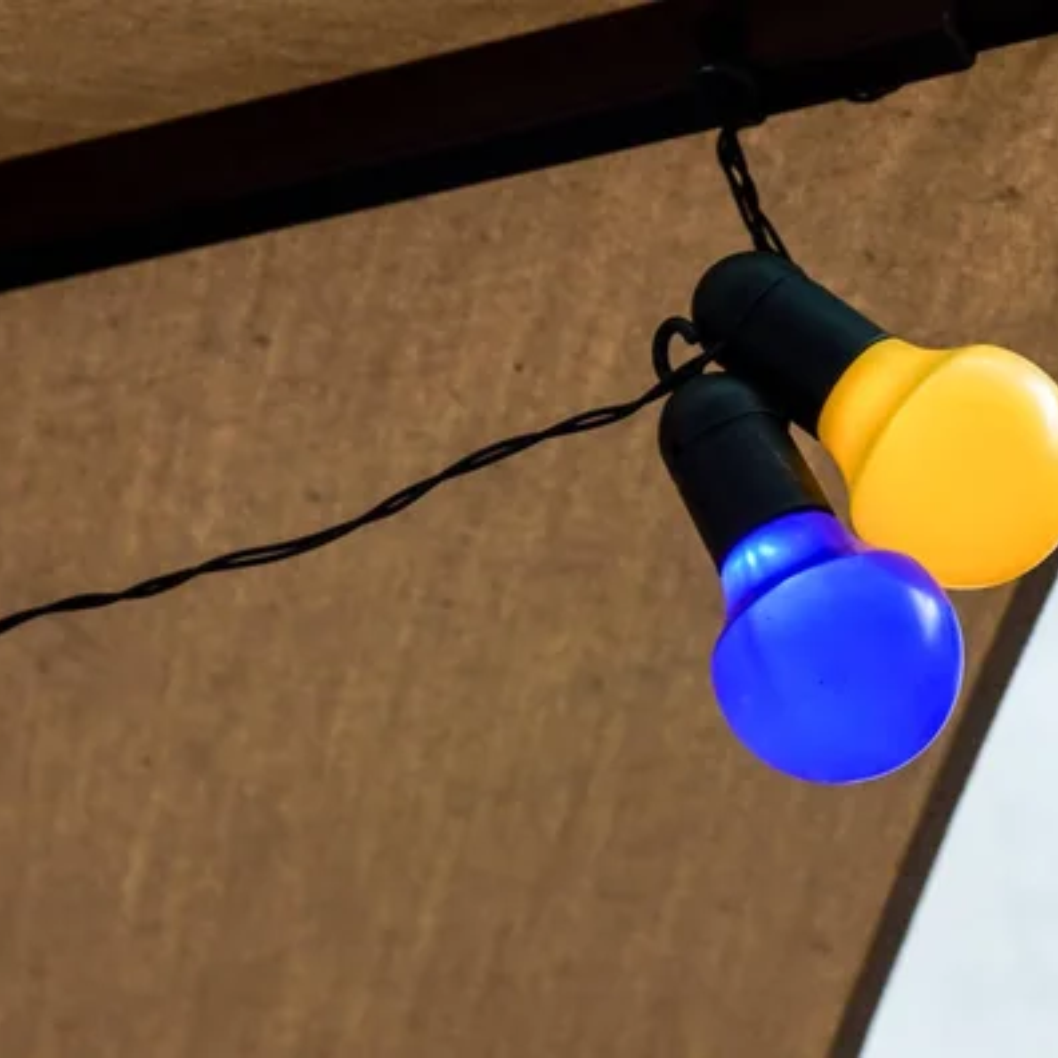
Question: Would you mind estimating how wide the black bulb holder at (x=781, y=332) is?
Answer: 0.026 meters

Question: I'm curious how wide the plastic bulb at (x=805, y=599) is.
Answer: 0.041 meters

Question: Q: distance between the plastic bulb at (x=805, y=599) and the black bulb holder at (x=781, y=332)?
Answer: 0.080 meters

